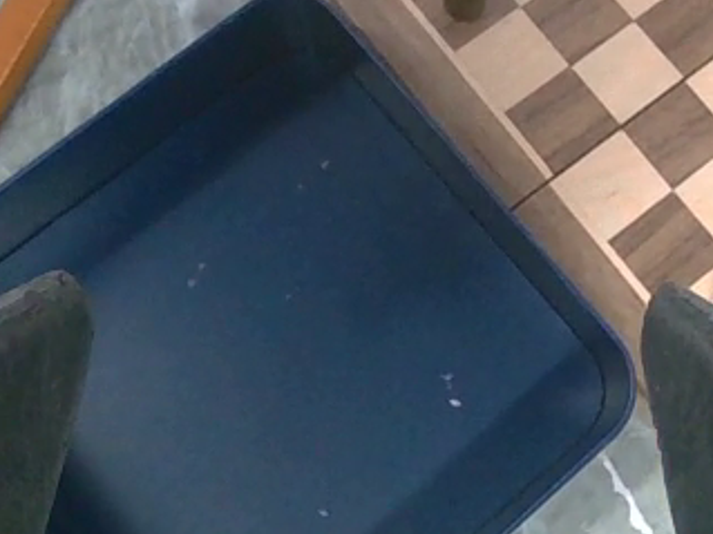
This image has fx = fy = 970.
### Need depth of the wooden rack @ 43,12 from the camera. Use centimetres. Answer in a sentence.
Relative to the camera, the wooden rack @ 43,12 sits at a depth of 36.2 centimetres.

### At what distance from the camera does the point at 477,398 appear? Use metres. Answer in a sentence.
Measured from the camera, the point at 477,398 is 0.352 metres away.

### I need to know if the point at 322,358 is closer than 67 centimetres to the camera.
yes

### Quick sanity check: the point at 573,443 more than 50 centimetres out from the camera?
no

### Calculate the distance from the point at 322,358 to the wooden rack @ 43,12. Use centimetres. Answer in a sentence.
The 3D distance between the point at 322,358 and the wooden rack @ 43,12 comes to 16.7 centimetres.

